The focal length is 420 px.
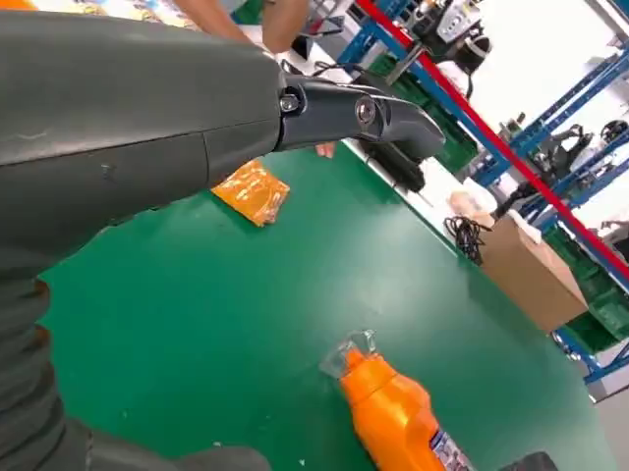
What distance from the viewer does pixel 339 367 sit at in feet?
1.37

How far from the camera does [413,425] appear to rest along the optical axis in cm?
35.1

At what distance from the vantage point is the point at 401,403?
0.36 m

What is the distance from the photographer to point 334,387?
422 millimetres

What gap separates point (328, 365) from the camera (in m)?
0.42

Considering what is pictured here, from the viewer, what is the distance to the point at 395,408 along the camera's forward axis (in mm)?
361
